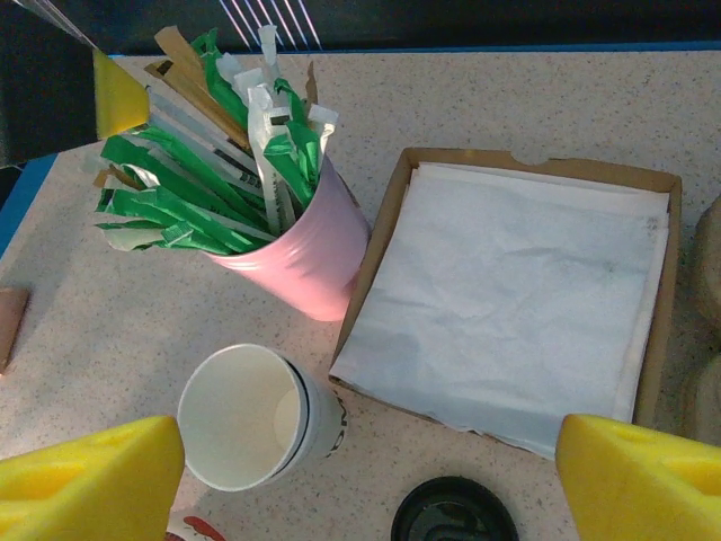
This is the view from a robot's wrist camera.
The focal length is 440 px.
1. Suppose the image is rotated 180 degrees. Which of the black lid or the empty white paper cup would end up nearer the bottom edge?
the empty white paper cup
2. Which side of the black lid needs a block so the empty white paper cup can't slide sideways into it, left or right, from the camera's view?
left
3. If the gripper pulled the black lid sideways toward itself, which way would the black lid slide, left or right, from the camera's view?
left
